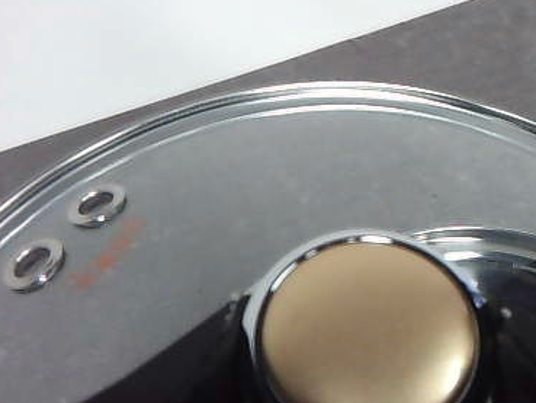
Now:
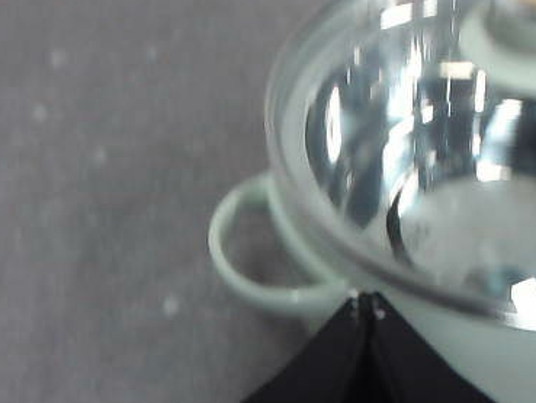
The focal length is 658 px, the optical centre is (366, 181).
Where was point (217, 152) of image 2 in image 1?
hidden
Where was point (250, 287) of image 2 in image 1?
out of view
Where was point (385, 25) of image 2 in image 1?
hidden
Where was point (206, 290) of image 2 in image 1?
out of view
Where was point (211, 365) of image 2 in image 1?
out of view
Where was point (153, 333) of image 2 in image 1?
out of view
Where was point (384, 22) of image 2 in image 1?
hidden
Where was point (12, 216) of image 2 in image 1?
out of view
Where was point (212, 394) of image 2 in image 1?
out of view
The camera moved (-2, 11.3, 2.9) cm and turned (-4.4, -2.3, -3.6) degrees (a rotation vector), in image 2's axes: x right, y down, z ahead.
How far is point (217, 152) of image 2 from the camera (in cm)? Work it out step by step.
Match in image 1: hidden, so can't triangulate
Depth by eye ≈ 47.6 cm
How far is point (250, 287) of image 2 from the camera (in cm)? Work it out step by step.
Match in image 1: out of view, so can't triangulate
Depth by eye ≈ 25.3 cm
